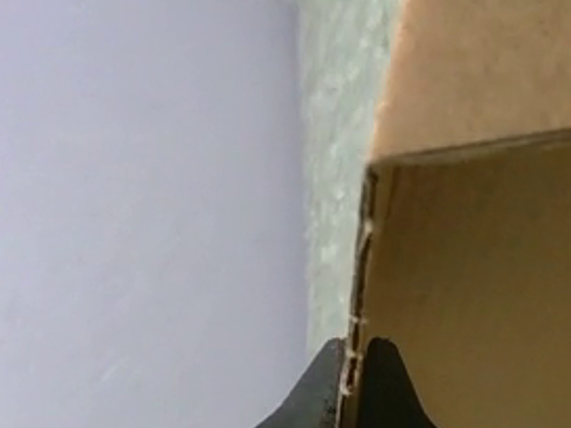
How far away does the surface at (x=322, y=45) sit from the point where this was shot? Answer in a sentence.
From the lens, the surface at (x=322, y=45) is about 69.3cm away.

How far is the surface at (x=294, y=89) from me, looking through this camera? Answer in a sentence.
From the viewpoint of this photo, the surface at (x=294, y=89) is 83.1cm away.

Which is further off, the surface at (x=64, y=114) or the surface at (x=521, y=338)? Answer in a sentence.
Between the surface at (x=64, y=114) and the surface at (x=521, y=338), the one lying at greater depth is the surface at (x=64, y=114).

Depth estimate for the surface at (x=286, y=145), please. Answer in a sentence.
The surface at (x=286, y=145) is at a depth of 81.3cm.

Along the viewing direction, how far away is the surface at (x=3, y=227)? Answer in a sentence.
Measured from the camera, the surface at (x=3, y=227) is 75.6cm away.

Distance between the surface at (x=322, y=45) and the surface at (x=294, y=89) please
Answer in a sentence.
The vector from the surface at (x=322, y=45) to the surface at (x=294, y=89) has a length of 14.0cm.

Range to the surface at (x=189, y=116)? Answer in a sentence.
The distance between the camera and the surface at (x=189, y=116) comes out to 80.8cm.

